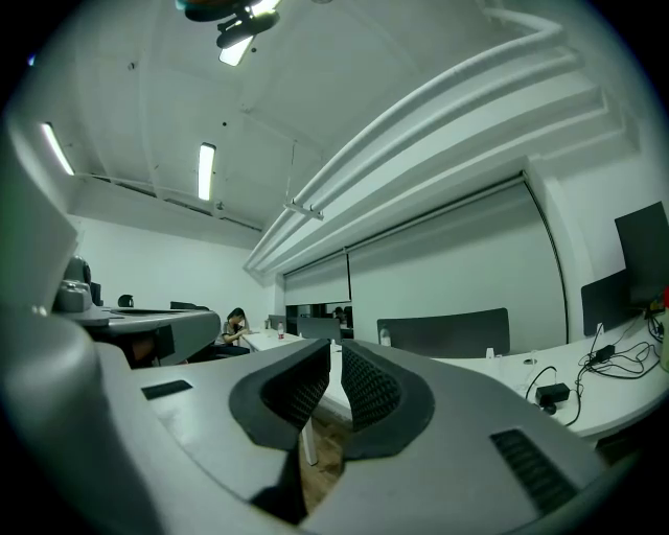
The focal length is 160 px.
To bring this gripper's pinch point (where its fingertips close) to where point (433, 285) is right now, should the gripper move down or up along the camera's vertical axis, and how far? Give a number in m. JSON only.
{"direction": "down", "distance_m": 0.128}

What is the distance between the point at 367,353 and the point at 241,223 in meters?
4.494

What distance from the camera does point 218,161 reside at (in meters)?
2.040

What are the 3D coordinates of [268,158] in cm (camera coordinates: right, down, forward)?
(-106.4, -165.0, 213.1)

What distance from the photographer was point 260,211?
11.403 feet

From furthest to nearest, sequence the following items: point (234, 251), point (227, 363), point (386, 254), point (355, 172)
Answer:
point (234, 251) > point (386, 254) > point (355, 172) > point (227, 363)

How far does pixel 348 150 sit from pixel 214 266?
3618 mm

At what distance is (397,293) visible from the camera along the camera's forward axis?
132.2 centimetres

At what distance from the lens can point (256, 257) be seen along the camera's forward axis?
291.3cm

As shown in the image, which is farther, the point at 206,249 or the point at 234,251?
the point at 234,251

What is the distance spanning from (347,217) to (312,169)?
4.104ft

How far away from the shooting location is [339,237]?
1.733m

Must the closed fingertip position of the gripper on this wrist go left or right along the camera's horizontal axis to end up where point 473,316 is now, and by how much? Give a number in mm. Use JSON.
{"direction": "right", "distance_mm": 741}

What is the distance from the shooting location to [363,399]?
7.4cm

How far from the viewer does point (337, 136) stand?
1856 mm

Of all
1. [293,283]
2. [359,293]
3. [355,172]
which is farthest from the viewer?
[293,283]

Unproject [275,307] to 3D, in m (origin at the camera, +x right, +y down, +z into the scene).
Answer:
(-1.189, 0.905, 2.965)

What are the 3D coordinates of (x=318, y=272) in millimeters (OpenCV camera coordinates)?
(-253, 147, 2330)

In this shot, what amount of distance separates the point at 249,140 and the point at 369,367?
281.3 centimetres

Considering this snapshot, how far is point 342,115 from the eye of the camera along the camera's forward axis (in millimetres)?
1562

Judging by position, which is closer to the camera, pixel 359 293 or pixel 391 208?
pixel 391 208

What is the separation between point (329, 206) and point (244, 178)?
1972 millimetres

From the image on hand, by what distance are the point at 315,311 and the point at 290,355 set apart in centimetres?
241.7

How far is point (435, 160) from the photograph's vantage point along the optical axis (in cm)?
91.0

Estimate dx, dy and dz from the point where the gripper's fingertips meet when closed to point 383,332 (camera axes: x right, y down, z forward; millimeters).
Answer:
(330, 425, 886)

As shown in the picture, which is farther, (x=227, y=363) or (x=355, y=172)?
(x=355, y=172)

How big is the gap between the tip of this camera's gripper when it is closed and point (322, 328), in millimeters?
1618
